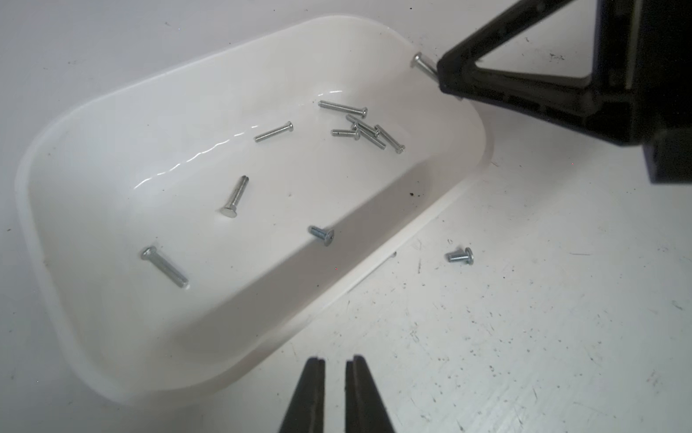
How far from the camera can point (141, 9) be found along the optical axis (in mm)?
301

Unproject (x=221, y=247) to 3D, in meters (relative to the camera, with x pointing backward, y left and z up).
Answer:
(-0.199, 0.085, -0.019)

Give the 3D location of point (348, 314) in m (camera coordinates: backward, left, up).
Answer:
(-0.195, -0.001, -0.058)

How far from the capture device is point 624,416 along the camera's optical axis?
0.194 metres

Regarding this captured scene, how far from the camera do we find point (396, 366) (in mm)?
186

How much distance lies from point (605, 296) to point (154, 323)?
30.8 cm

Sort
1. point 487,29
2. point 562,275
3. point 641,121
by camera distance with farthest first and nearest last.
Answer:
point 562,275 > point 487,29 > point 641,121

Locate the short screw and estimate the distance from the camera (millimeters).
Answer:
(459, 256), 222 millimeters

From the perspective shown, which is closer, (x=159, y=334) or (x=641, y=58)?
(x=641, y=58)

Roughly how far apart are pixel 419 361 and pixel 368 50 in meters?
0.219

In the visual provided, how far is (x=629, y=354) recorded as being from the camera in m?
0.211

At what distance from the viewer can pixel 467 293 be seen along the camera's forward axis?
8.39 inches

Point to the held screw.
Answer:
(421, 61)

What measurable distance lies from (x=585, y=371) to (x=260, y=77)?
11.62 inches

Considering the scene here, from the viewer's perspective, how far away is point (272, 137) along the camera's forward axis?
24.4 centimetres

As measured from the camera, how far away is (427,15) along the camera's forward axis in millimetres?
363

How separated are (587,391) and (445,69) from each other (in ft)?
0.676

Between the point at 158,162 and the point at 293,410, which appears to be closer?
the point at 293,410

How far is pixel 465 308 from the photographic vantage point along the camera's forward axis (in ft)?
0.683
